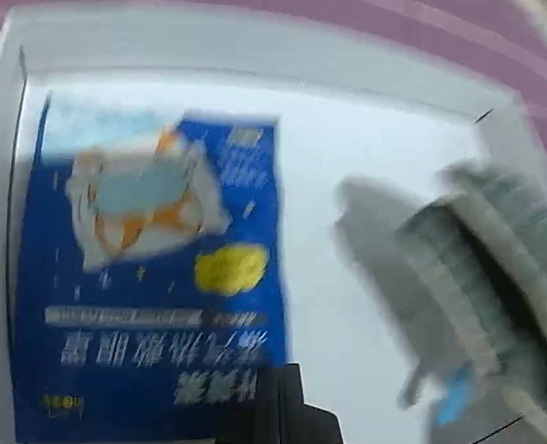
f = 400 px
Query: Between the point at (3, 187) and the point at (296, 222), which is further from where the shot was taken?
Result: point at (296, 222)
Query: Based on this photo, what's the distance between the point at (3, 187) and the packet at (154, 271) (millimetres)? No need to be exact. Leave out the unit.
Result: 60
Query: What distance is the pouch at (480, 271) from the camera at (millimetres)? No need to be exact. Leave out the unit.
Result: 122
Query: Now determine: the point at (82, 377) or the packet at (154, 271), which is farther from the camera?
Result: packet at (154, 271)
